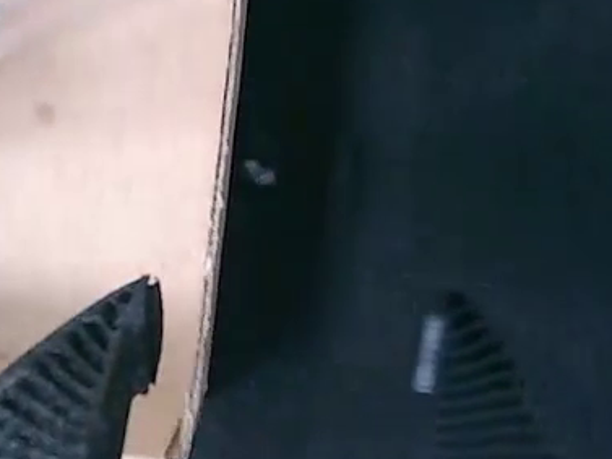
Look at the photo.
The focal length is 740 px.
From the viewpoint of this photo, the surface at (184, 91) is 7.4 inches away.
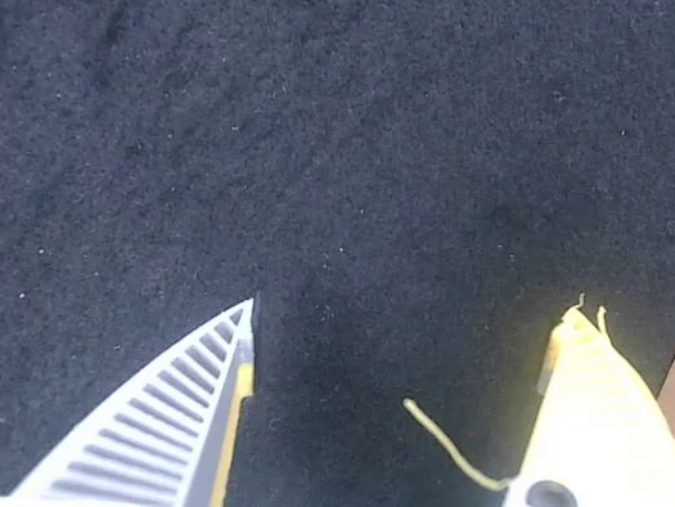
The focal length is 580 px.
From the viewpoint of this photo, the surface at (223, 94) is 6.4 inches away.
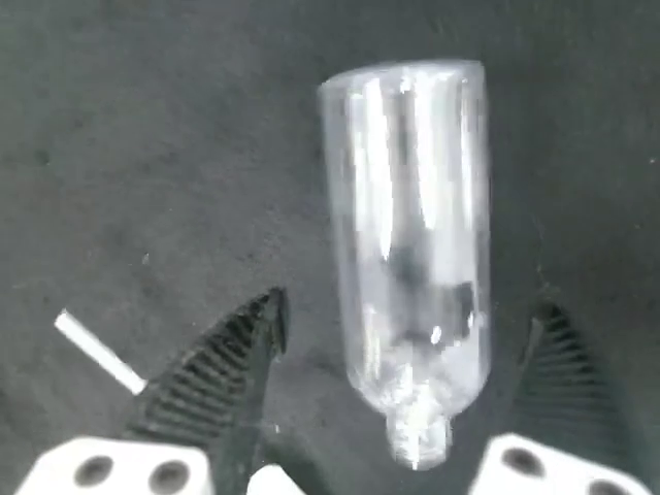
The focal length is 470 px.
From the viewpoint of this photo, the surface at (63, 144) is 6.0 inches away.
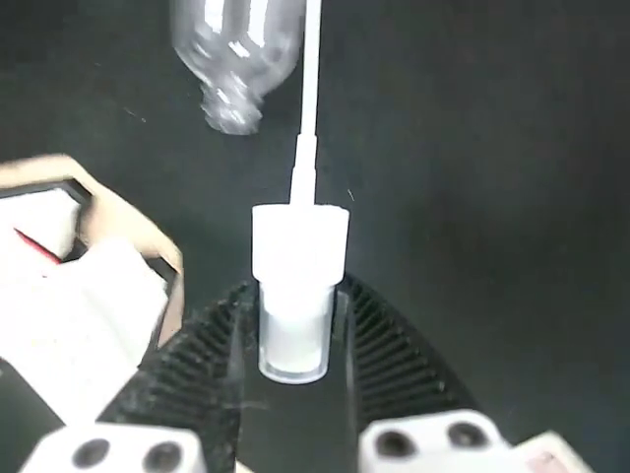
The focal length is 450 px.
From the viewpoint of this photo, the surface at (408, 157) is 7.8 inches away.
